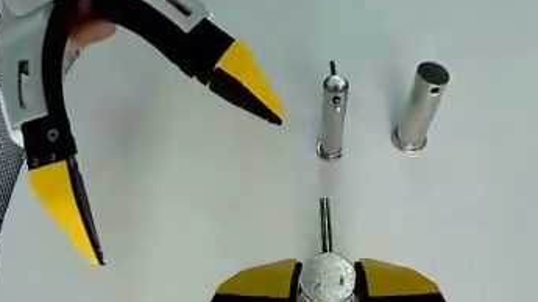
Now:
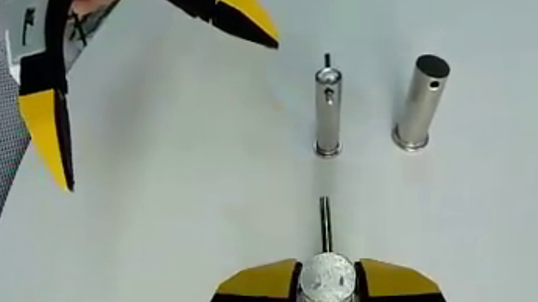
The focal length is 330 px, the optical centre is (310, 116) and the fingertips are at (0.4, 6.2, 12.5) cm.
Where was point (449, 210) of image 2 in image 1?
[447, 208]
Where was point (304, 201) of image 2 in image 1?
[305, 202]
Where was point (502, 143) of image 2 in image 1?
[496, 144]
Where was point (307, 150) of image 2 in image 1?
[311, 152]
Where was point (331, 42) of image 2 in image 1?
[329, 48]
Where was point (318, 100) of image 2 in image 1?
[325, 106]
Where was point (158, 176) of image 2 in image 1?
[165, 185]
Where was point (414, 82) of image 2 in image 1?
[415, 88]
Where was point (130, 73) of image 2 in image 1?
[130, 83]
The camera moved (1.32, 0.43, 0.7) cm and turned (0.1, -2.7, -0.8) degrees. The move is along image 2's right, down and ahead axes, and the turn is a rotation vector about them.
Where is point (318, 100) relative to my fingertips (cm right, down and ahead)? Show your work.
Same point in image 1: (325, 106)
Lens distortion: small
Corrected for the turn = (325, 106) rotated by (-0.1, 2.7, 0.8) degrees = (341, 107)
Disparity in x = 341 − 318 = 23 px
Pixels from centre = 341 − 310 = 31 px
Depth = (focal length × move right − pixels from centre × move ahead) ÷ disparity = (330 × 1.32 − 31 × 0.7) ÷ 23 = (435.6 − 21.7) ÷ 23 = 413.9 ÷ 23 = 18.0 cm
Right of the camera = (x − centre x) × depth ÷ focal length = (318 − 310) × 18.0 ÷ 330 = 0.4 cm
Down from the camera = (y − centre y) × depth ÷ focal length = (100 − 116) × 18.0 ÷ 330 = -0.9 cm
From the fingertips = (right, down, depth) − fingertips = (0.4, -0.9, 18.0) − (0.4, 6.2, 12.5) = (0.0, -7.1, 5.5) cm
Between the fingers? no
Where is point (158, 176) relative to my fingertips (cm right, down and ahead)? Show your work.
Same point in image 1: (165, 185)
Lens distortion: too large to triangulate
Depth ≈ 20.0 cm
Right of the camera ≈ -10.1 cm
Down from the camera ≈ 4.0 cm
From the fingertips = (right, down, depth) − fingertips = (-10.1, 4.0, 20.0) − (0.4, 6.2, 12.5) = (-10.5, -2.2, 7.5) cm
Between the fingers? no
